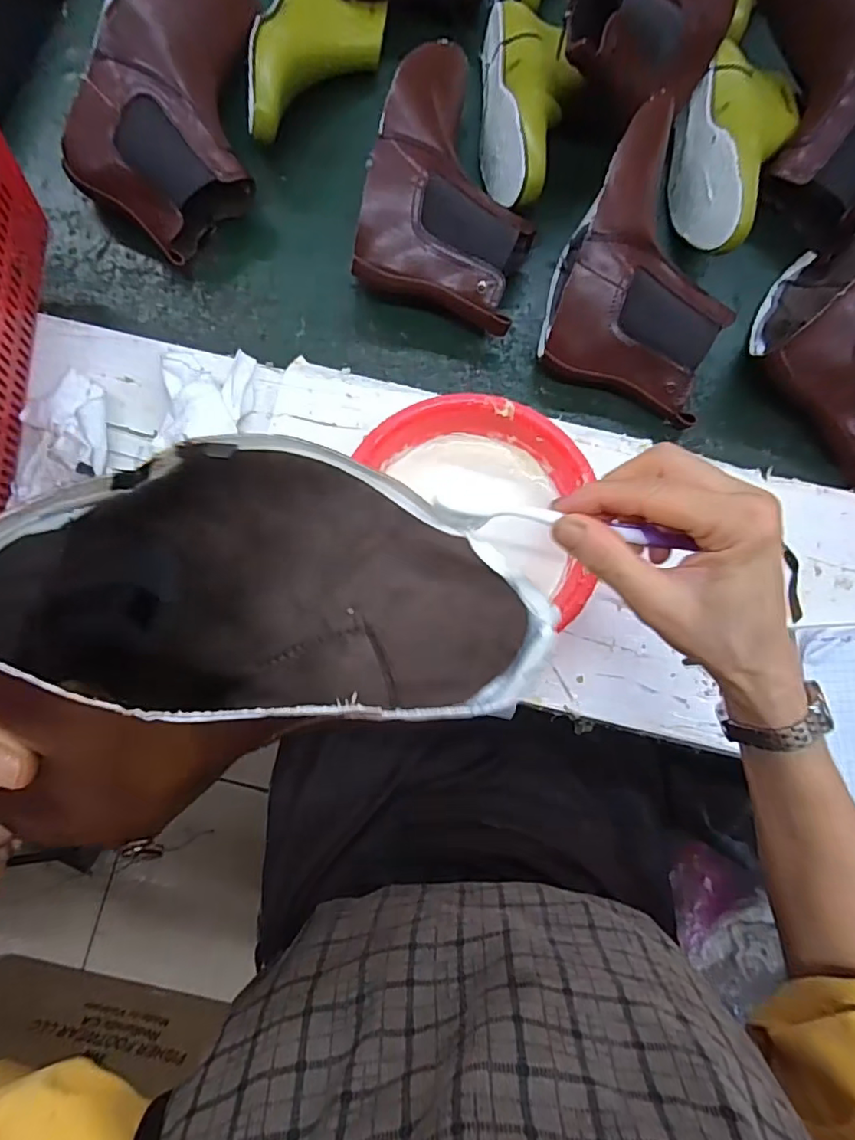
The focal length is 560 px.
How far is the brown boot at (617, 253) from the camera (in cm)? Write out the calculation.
Endpoints: (671, 96), (563, 380)
Real size ≈ 27.4 cm
Apparent size = √((671 - 563)² + (380 - 96)²) = 304 px
Distance = focal length × real size / apparent size = 560 × 27.4 / 304 = 50.5 cm
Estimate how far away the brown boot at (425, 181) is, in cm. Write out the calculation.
Endpoints: (453, 43), (384, 295)
Real size ≈ 24.1 cm
Apparent size = √((453 - 384)² + (295 - 43)²) = 261 px
Distance = focal length × real size / apparent size = 560 × 24.1 / 261 = 51.7 cm
